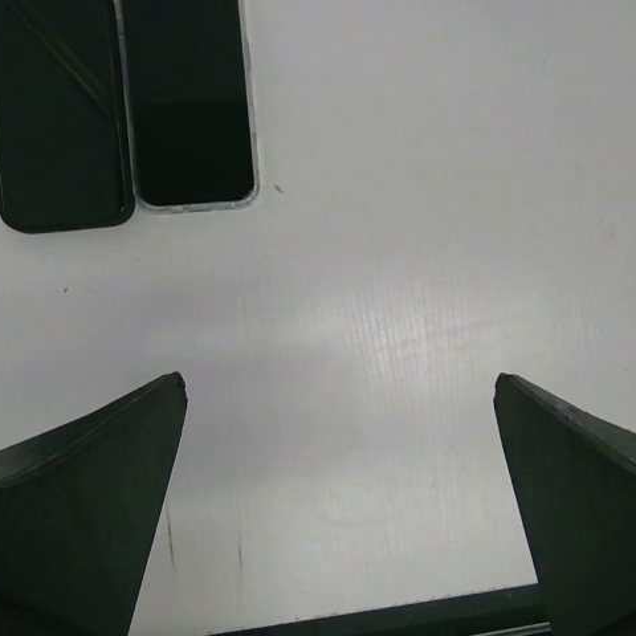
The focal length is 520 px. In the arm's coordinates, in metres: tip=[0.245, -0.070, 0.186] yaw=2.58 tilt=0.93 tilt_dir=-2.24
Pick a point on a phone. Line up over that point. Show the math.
Phone: at (184, 47)
Spot straight below the gripper: (305, 364)
Error right in the image ≈ -0.074 m
Error up in the image ≈ 0.195 m
Image right, in the arm's axes = (cos(yaw), sin(yaw)) = (cos(2.58), sin(2.58)) = (-0.846, 0.533)
Image up, in the arm's axes = (-sin(yaw), cos(yaw)) = (-0.533, -0.846)
Move = error right × image right + error up × image up = -0.074 × (-0.846, 0.533) + 0.195 × (-0.533, -0.846) = (-0.041, -0.204) m
New position = tip + move = (0.245, -0.070) + (-0.041, -0.204) = (0.204, -0.274) m
Length of the move = √((-0.041)² + (-0.204)²) = 0.208 m
Lined up to begin with (within 0.02 m)? 0.208 ≥ 0.02, so no
